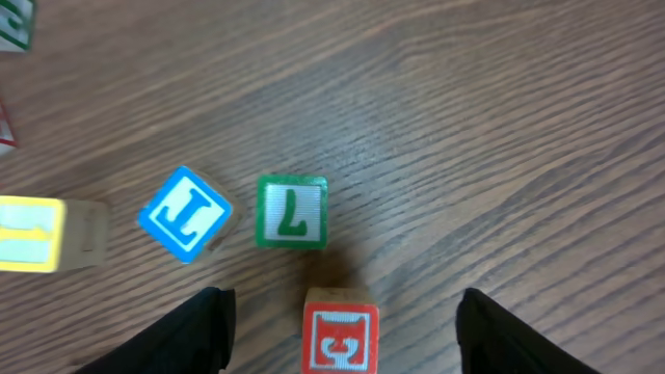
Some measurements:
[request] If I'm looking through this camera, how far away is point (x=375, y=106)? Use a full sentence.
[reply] In this image, the depth of point (x=375, y=106) is roughly 17.3 cm.
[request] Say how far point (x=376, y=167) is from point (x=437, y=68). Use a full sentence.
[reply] From point (x=376, y=167) to point (x=437, y=68) it is 6.2 cm.
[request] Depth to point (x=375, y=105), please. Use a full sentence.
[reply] From the viewpoint of this photo, point (x=375, y=105) is 17.3 cm away.
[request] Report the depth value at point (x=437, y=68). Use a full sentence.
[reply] Looking through the camera, point (x=437, y=68) is about 17.6 cm away.
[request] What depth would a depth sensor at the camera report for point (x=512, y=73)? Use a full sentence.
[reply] Point (x=512, y=73) has a depth from the camera of 17.6 cm.
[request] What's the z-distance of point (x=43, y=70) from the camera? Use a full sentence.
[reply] Point (x=43, y=70) lies at roughly 17.3 cm from the camera.
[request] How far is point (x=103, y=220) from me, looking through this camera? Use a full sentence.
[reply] The camera depth at point (x=103, y=220) is 16.1 cm.
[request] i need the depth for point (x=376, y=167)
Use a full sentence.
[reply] Point (x=376, y=167) sits 17.0 cm from the camera.
